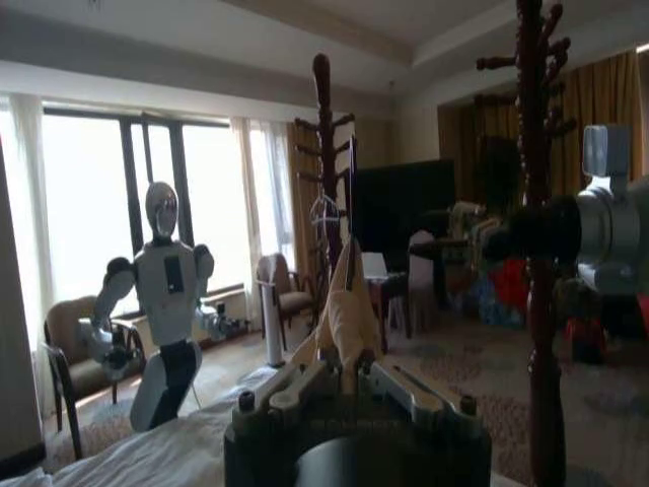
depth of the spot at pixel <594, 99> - 400 centimetres
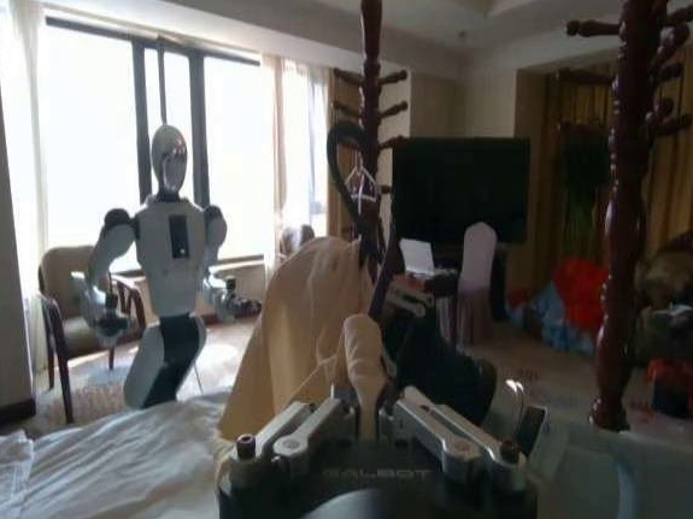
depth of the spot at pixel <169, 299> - 171 centimetres
